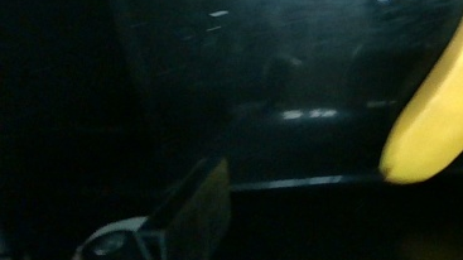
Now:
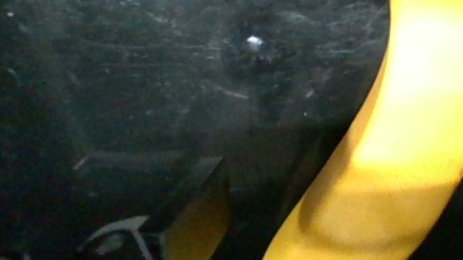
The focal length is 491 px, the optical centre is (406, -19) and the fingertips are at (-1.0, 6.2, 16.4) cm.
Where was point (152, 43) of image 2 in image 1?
out of view
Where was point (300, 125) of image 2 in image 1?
[412, 50]
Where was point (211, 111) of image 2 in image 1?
[356, 42]
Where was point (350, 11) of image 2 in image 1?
out of view
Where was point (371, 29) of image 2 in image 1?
out of view
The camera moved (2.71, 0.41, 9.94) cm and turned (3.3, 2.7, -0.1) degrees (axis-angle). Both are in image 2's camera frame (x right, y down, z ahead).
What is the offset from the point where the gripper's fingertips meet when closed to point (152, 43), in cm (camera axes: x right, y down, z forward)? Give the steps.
Same point in image 1: out of view, so can't triangulate
Estimated depth: about 16.1 cm
Right of the camera = (x - centre x) * depth / focal length = (152 - 406) * 16.1 / 491 = -8.3 cm
Down from the camera = (y - centre y) * depth / focal length = (43 - (-19)) * 16.1 / 491 = 2.0 cm
Offset = (right, down, depth) - fingertips = (-8.3, 2.0, 16.1) - (-1.0, 6.2, 16.4) = (-7.3, -4.2, -0.3) cm
If I closed now, would that point be between the fingertips? no
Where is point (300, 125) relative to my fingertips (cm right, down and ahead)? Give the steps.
Same point in image 1: (412, 50)
Lens distortion: small
Corrected for the turn = (412, 50) rotated by (-3.3, -2.7, 0.1) degrees = (389, 79)
Shift in x = 389 - 300 = 89 px
Pixels from centre = 389 - 406 = -17 px
Depth = (focal length * move right - pixels from centre * move ahead) / shift = (491 * 2.71 - (-17) * 9.94) / 89 = (1330.61 - (-168.98)) / 89 = 1499.59 / 89 = 16.8 cm
Right of the camera = (x - centre x) * depth / focal length = (300 - 406) * 16.8 / 491 = -3.6 cm
Down from the camera = (y - centre y) * depth / focal length = (125 - (-19)) * 16.8 / 491 = 4.9 cm
Offset = (right, down, depth) - fingertips = (-3.6, 4.9, 16.8) - (-1.0, 6.2, 16.4) = (-2.6, -1.3, 0.4) cm
If I closed now, would that point be between the fingertips? maybe
